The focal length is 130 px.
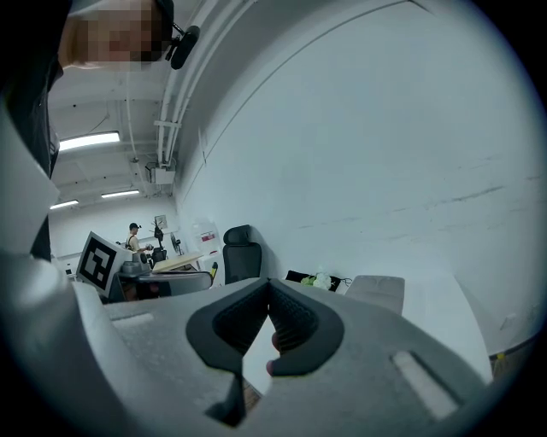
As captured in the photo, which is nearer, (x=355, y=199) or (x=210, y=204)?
(x=355, y=199)

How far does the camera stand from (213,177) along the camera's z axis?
1.426 metres

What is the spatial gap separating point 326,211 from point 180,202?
13.096 feet

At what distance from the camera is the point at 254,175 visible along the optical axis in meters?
0.923

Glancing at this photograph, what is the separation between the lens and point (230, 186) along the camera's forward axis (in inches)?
46.44

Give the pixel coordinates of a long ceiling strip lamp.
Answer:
(90, 139)

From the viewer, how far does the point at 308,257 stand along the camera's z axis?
710 mm

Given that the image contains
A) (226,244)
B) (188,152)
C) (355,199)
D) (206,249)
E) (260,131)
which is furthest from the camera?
(188,152)

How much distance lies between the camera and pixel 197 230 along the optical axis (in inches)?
58.12

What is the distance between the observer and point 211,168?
1.425 meters

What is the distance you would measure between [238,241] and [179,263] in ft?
6.157

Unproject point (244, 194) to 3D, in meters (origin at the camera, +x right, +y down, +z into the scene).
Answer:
(-0.231, -0.195, 1.045)

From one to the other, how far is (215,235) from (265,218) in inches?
38.28

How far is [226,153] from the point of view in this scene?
3.776 feet

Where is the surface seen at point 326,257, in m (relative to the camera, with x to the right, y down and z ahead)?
(0.287, 0.207, 0.633)

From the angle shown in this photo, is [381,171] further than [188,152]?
No

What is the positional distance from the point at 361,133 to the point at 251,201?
81.5cm

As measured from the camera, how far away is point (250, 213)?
102.4cm
